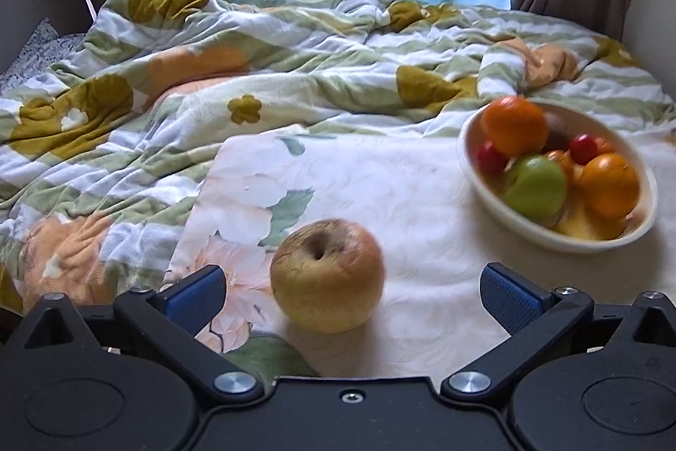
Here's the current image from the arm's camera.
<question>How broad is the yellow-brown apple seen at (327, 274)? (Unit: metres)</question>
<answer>0.066m.</answer>
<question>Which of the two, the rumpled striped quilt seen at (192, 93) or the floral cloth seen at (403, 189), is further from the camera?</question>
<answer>The rumpled striped quilt.</answer>
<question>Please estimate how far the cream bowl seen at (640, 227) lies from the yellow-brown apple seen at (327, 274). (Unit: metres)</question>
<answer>0.243m.</answer>
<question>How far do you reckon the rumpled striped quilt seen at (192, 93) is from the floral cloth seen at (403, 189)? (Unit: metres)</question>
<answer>0.568m.</answer>
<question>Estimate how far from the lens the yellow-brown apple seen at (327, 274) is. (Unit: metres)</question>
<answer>0.208m.</answer>
